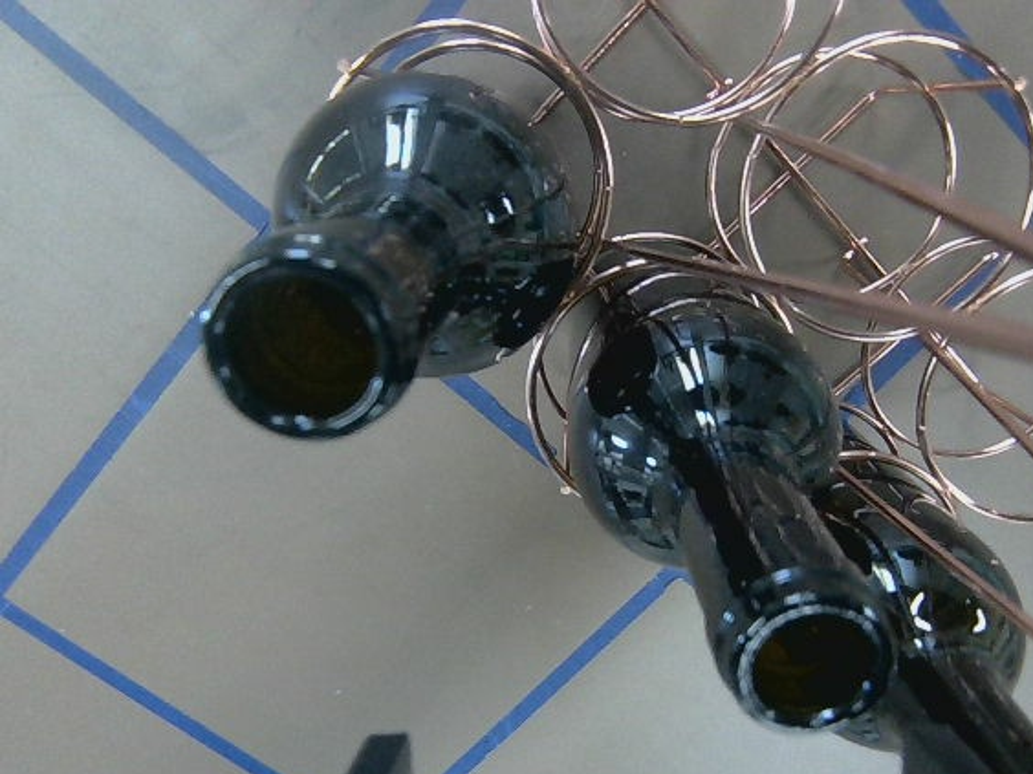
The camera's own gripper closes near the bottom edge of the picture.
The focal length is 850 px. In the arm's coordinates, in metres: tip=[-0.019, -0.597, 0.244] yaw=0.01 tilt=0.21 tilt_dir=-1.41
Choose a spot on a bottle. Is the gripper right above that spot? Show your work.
Bottle: pixel (413, 257)
Where the gripper would land: (600, 415)
Error right in the image ≈ -0.038 m
Error up in the image ≈ 0.092 m
Image right, in the arm's axes = (cos(yaw), sin(yaw)) = (cos(0.01), sin(0.01)) = (1.000, 0.010)
Image up, in the arm's axes = (-sin(yaw), cos(yaw)) = (-0.010, 1.000)
Move = error right × image right + error up × image up = -0.038 × (1.000, 0.010) + 0.092 × (-0.010, 1.000) = (-0.039, 0.092) m
Goal = tip + move = (-0.019, -0.597) + (-0.039, 0.092) = (-0.058, -0.505) m
Distance to move = √((-0.039)² + 0.092²) = 0.100 m
Lined up (within 0.02 m)? 0.100 ≥ 0.02, so no
